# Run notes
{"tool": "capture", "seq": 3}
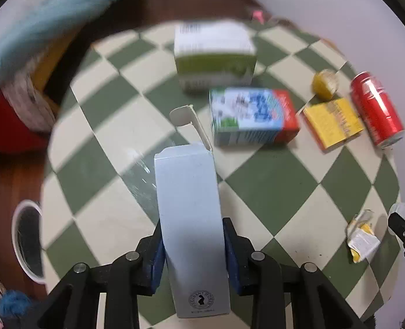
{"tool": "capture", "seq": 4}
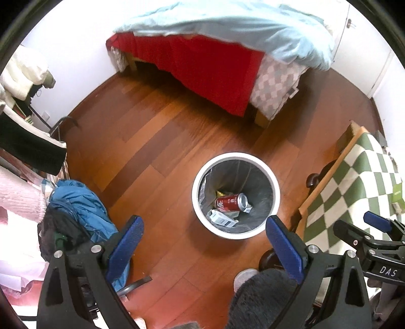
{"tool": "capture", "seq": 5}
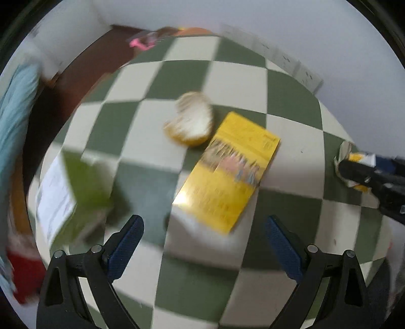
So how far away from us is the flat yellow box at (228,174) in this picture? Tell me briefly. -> That's 145 mm.
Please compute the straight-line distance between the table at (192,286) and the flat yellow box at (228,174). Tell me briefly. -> ~125 mm
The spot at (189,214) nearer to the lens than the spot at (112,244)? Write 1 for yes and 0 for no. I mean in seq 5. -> 0
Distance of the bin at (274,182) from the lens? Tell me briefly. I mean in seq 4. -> Its depth is about 418 mm.
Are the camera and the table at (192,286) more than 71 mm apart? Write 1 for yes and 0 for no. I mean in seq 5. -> 1
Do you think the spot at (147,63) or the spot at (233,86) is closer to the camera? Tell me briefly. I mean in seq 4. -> The spot at (233,86), it seems.
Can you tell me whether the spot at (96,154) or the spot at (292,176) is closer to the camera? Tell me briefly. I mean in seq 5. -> The spot at (292,176) is in front.
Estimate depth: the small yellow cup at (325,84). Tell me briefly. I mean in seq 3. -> Looks like 180 mm.
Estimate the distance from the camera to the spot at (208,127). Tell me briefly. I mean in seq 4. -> It's 857 mm away.
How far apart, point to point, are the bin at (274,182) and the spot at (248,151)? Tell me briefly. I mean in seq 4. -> roughly 390 mm
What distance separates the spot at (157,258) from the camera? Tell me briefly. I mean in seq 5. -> Roughly 143 mm from the viewpoint.
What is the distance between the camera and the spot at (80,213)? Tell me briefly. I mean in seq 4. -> Roughly 490 mm from the viewpoint.
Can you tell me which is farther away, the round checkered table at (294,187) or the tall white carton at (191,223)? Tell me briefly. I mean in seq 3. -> The round checkered table lies farther out.
